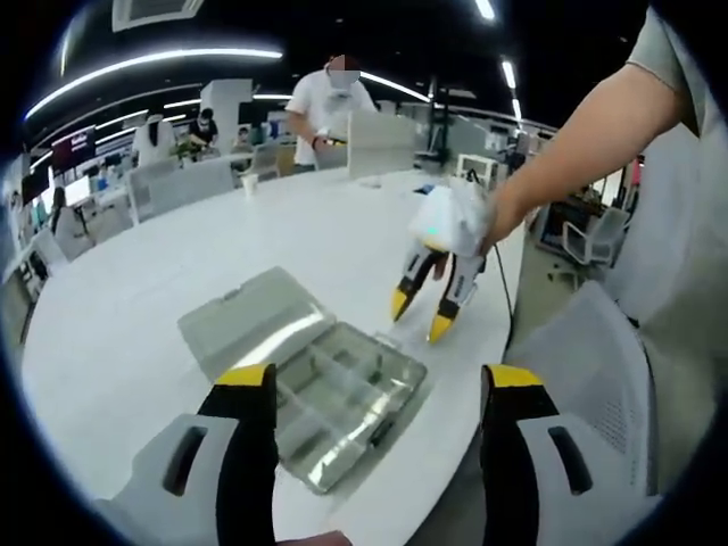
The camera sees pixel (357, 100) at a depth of 50.9 in.
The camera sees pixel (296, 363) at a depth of 8.8 in.
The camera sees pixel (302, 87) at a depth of 44.1 in.
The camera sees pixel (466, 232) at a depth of 8.5 in.
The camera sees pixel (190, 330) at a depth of 8.1 in.
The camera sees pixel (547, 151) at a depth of 8.4 in.
